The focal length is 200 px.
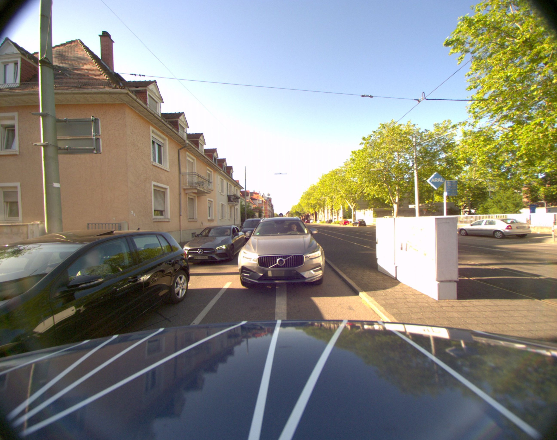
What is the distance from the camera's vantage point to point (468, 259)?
6916 millimetres

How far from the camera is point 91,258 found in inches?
93.8

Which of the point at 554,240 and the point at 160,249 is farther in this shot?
the point at 554,240

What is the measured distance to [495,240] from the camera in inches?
546

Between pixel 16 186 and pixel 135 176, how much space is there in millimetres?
5184

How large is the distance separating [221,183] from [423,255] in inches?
949

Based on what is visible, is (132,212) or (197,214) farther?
(197,214)

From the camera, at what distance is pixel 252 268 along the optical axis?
12.8 ft

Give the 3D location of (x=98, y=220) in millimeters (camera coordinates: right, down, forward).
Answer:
(-8574, -78, 9242)

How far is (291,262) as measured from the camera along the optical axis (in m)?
3.76

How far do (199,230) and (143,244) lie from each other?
14.7 meters

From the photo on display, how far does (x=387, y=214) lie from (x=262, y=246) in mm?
46004

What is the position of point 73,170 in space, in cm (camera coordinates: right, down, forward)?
(-967, -243, 918)

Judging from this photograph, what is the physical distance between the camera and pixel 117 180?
9197mm

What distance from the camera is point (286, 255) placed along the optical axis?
3.98m

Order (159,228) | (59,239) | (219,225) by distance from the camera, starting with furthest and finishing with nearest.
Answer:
(219,225) > (159,228) > (59,239)

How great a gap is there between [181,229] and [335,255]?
11034 millimetres

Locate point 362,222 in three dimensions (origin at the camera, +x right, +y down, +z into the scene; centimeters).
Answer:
(1683, 1, 3949)

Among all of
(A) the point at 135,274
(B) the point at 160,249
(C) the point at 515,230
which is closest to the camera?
(A) the point at 135,274

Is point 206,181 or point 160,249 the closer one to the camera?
point 160,249

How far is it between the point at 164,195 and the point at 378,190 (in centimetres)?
2866

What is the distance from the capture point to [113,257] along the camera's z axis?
8.92 ft

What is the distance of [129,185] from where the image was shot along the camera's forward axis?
9436mm
